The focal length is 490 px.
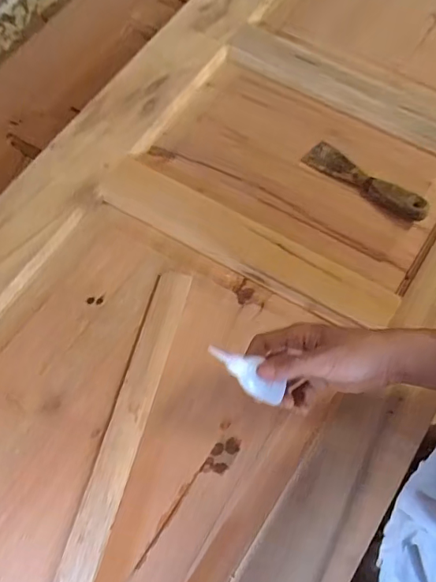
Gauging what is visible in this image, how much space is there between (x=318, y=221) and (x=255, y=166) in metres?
0.117

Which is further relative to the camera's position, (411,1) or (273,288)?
(411,1)

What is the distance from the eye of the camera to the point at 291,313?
1.938ft

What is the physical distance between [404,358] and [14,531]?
424 mm

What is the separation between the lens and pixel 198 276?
62.2cm

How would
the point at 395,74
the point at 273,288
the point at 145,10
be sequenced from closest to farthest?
the point at 273,288
the point at 395,74
the point at 145,10

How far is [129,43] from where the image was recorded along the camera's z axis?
39.17 inches

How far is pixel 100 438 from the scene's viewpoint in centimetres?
51.0

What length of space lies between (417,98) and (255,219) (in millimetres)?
314

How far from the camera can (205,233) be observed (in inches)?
25.98

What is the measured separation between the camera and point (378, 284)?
0.612 m

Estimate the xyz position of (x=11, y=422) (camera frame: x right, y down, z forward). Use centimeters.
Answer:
(-22.3, 15.1, 53.0)

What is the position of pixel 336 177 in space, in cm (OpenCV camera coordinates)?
(16.2, -13.4, 70.1)

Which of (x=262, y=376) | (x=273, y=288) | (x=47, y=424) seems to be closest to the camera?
(x=262, y=376)

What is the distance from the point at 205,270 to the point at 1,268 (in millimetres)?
249

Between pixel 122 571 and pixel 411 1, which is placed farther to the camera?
pixel 411 1

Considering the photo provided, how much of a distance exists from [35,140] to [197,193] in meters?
0.313

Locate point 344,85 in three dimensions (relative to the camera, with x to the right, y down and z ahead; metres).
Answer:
(0.188, -0.270, 0.790)

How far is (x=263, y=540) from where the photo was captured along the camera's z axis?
1.436 ft

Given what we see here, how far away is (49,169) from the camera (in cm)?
72.9

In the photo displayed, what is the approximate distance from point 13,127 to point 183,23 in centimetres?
30.4

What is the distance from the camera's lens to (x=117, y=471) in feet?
1.578

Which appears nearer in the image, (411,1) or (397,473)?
(397,473)
